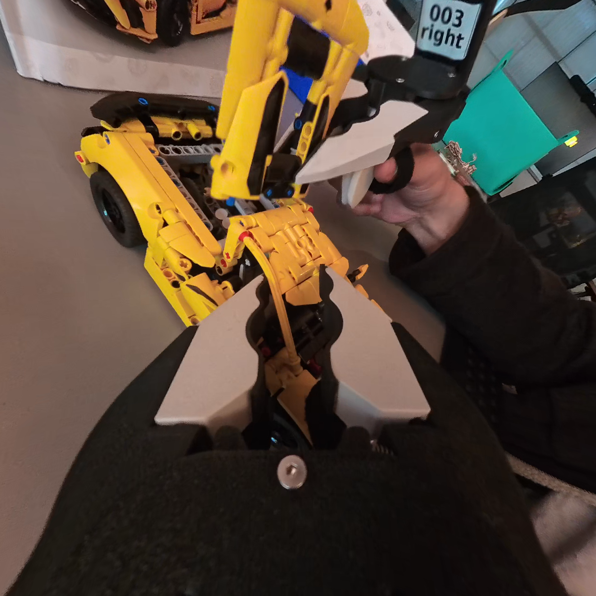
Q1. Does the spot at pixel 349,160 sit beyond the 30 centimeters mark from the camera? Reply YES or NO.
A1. NO.

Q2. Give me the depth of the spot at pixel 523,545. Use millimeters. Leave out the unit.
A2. 44

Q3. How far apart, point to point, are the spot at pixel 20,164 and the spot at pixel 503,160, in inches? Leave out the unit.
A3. 56.5

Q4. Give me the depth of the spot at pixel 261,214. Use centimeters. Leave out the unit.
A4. 14.4

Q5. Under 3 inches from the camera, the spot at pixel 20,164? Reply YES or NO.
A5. NO.

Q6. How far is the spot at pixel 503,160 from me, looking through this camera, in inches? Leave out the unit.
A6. 40.8

